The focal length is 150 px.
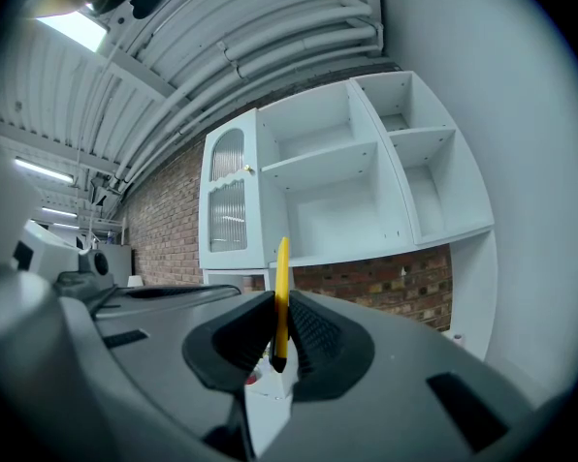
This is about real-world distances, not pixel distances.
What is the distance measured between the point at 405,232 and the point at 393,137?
274mm

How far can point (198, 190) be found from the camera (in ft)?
3.37

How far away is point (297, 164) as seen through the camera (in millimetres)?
449

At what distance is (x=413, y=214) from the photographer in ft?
0.98

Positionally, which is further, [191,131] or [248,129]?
[191,131]

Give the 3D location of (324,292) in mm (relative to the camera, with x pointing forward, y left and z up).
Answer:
(656, -166, -292)

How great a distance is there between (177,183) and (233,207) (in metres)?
1.17

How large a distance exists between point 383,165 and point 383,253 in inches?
10.11

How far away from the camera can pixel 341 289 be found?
632 millimetres

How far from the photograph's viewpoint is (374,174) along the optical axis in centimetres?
45.8

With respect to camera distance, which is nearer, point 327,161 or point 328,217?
point 327,161

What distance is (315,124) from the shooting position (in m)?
0.61

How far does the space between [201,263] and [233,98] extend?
4.073 feet

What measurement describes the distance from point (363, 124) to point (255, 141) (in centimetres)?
39.8

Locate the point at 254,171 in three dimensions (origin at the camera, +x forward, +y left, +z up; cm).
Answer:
(45.8, 11.5, 19.8)

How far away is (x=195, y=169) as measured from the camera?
1.08 m

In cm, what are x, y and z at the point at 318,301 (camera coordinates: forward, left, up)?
(8.9, -1.9, -4.6)

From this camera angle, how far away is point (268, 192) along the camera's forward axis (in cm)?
50.9

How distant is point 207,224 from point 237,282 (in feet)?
1.05

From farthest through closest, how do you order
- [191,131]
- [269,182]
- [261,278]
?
[191,131], [261,278], [269,182]

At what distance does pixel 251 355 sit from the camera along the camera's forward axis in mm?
75

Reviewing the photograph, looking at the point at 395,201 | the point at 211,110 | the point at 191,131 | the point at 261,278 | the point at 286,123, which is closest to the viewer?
the point at 395,201

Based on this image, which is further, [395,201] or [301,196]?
[301,196]
